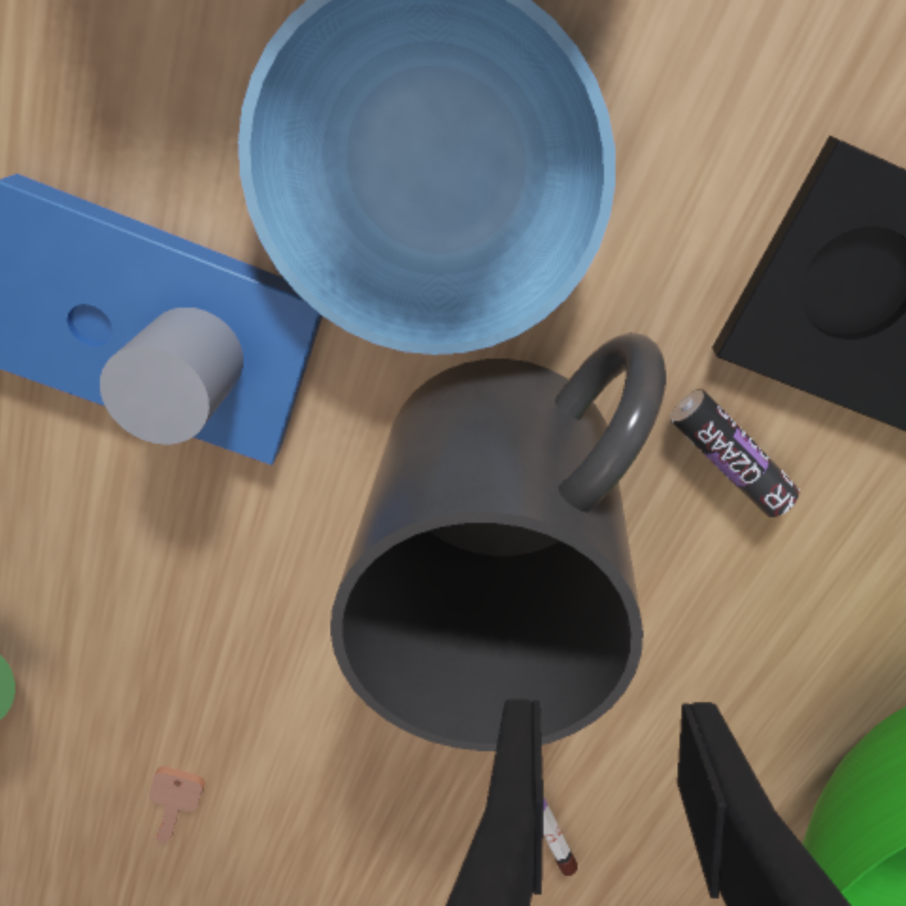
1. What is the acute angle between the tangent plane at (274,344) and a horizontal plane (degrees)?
0 degrees
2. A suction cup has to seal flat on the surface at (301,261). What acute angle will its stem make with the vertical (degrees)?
64 degrees
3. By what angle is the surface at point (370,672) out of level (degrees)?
90 degrees
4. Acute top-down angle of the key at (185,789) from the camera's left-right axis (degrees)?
71 degrees
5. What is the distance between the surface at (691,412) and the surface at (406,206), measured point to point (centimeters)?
11 cm
